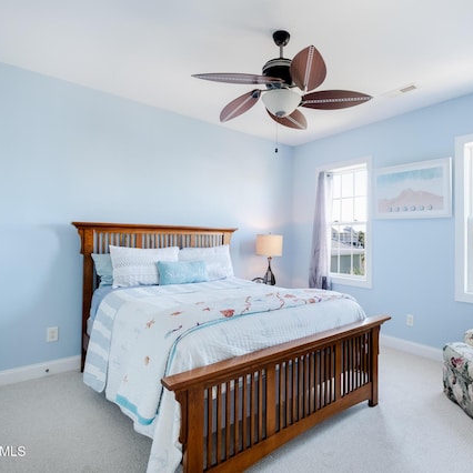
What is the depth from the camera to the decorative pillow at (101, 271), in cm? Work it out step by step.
Edges: (100, 253), (106, 285)
Real span parallel to the image plane ≈ 30.1 cm
Span in pixels = √((106 − 100)² + (285 − 253)²) = 33 px
Focal length ≈ 320 px
Depth = focal length × real span ÷ span in pixels = 320 × 30.1 ÷ 33 = 291.9 cm
